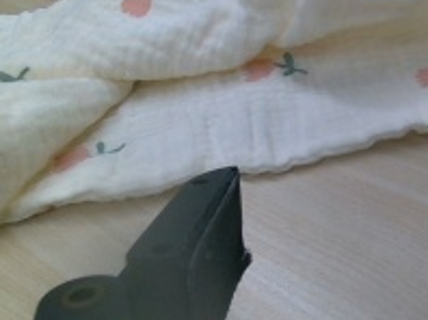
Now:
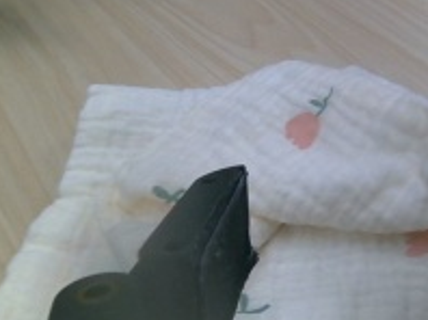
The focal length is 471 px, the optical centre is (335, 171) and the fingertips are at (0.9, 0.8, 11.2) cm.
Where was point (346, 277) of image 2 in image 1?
[195, 111]
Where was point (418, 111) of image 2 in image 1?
out of view
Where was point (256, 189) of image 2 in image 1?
[97, 50]
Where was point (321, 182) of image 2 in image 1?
[155, 31]
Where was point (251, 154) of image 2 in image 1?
[90, 28]
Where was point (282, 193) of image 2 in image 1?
[122, 48]
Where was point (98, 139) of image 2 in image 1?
out of view
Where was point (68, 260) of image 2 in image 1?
out of view
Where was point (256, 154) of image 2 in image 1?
[94, 27]
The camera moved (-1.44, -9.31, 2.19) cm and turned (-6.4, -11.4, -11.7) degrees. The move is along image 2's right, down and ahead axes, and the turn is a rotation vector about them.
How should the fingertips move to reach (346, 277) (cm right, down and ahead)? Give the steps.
Same point in image 1: (195, 111)
Lens distortion: small
Corrected for the turn = (195, 111) rotated by (6.4, 11.4, 11.7) degrees = (310, 42)
Parallax in y = 42 - 277 = -235 px
Pixels from centre = 42 - 171 = -129 px
Depth = (focal length * move down - pixels from centre * move ahead) / parallax = (471 * (-9.31) - (-129) * 2.19) / (-235) = (-4385.01 - (-282.51)) / (-235) = -4102.5 / (-235) = 17.5 cm
Right of the camera = (x - centre x) * depth / focal length = (346 - 335) * 17.5 / 471 = 0.4 cm
Down from the camera = (y - centre y) * depth / focal length = (277 - 171) * 17.5 / 471 = 3.9 cm
Offset = (right, down, depth) - fingertips = (0.4, 3.9, 17.5) - (0.9, 0.8, 11.2) = (-0.5, 3.1, 6.3) cm
Would the fingertips close on that exact spot? no
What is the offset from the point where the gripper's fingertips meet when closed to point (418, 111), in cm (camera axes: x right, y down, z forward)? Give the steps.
Same point in image 1: out of view, so can't triangulate
Estimated depth ≈ 16.1 cm
Right of the camera = (x - centre x) * depth / focal length = (418 - 335) * 16.1 / 471 = 2.8 cm
Down from the camera = (y - centre y) * depth / focal length = (111 - 171) * 16.1 / 471 = -2.1 cm
Offset = (right, down, depth) - fingertips = (2.8, -2.1, 16.1) - (0.9, 0.8, 11.2) = (1.9, -2.9, 4.9) cm
Would the fingertips close on that exact spot? no
